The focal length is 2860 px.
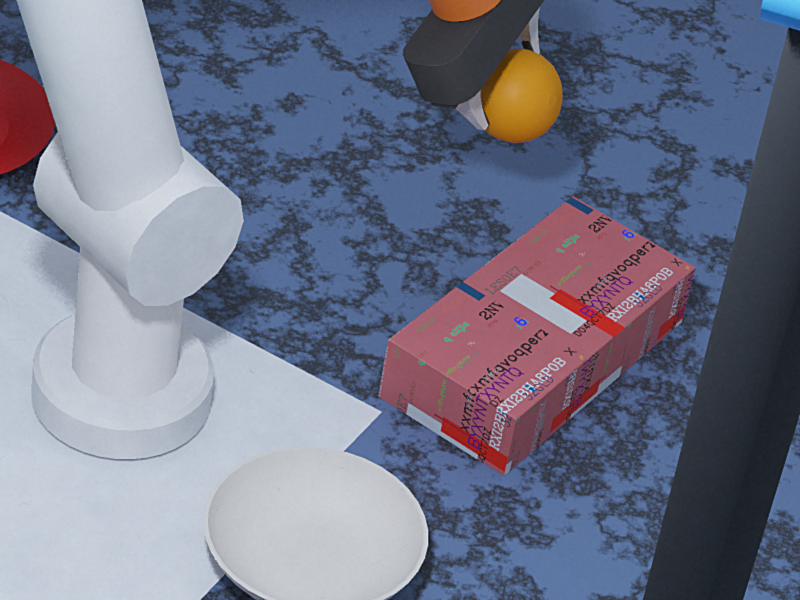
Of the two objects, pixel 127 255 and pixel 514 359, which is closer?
pixel 127 255

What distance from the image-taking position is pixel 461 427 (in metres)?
1.946

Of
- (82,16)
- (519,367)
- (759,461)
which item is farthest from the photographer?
(519,367)

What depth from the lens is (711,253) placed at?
7.052 ft

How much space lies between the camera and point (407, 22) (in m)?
2.319

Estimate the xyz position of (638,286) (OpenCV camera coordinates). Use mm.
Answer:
(169, -10, 2024)

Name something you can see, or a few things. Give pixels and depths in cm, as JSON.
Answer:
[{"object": "bowl", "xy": [315, 527], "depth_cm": 187.9}]

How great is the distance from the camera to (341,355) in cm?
201.3

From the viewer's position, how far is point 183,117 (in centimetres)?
219.0

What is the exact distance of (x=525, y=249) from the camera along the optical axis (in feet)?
6.689

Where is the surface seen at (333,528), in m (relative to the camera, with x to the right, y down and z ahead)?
(-0.044, 0.150, 1.881)

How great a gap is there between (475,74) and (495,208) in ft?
0.691

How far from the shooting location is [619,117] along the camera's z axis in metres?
2.260

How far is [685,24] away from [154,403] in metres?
0.681

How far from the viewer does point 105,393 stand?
1901 mm

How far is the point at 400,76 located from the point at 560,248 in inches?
11.18

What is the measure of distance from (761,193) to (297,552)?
72.0cm

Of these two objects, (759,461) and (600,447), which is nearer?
(759,461)
